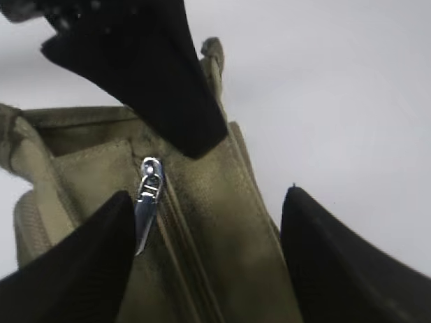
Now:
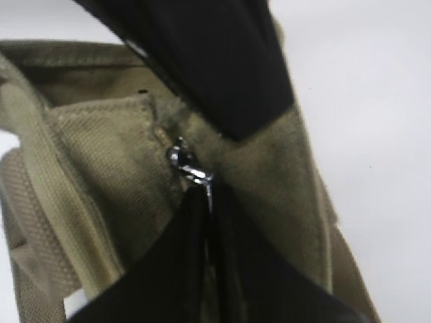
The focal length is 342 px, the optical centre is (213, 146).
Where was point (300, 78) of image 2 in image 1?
[267, 127]
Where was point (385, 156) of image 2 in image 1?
[347, 191]
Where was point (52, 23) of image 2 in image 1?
[48, 90]
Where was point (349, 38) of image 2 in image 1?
[306, 91]
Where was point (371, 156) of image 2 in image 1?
[335, 192]
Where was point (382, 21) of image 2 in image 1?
[333, 75]
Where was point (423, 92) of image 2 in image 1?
[374, 133]
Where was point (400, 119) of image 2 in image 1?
[357, 158]
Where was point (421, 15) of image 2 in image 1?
[366, 68]
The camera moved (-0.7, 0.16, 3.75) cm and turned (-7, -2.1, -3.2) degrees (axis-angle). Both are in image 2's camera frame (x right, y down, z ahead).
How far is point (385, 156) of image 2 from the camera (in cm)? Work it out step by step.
Match in image 1: (347, 191)
Lens distortion: small
Corrected for the turn = (347, 191) rotated by (7, 2.1, 3.2) degrees = (359, 157)
Disparity in x = 359 - 385 = -26 px
Pixels from centre = 359 - 213 = 146 px
Depth = (focal length × move right - pixels from centre × move ahead) / disparity = (342 × (-0.7) - 146 × 3.75) / (-26) = (-239.4 - 547.5) / (-26) = -786.9 / (-26) = 30.3 cm
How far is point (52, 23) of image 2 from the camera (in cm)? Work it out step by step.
Match in image 1: (48, 90)
Lens distortion: small
Corrected for the turn = (48, 90) rotated by (7, 2.1, 3.2) degrees = (63, 38)
Disparity in y = 38 - 23 = 15 px
Pixels from centre = 38 - 146 = -108 px
Depth = (focal length × move down - pixels from centre × move ahead) / disparity = (342 × 0.16 - (-108) × 3.75) / 15 = (54.72 - (-405)) / 15 = 459.72 / 15 = 30.6 cm
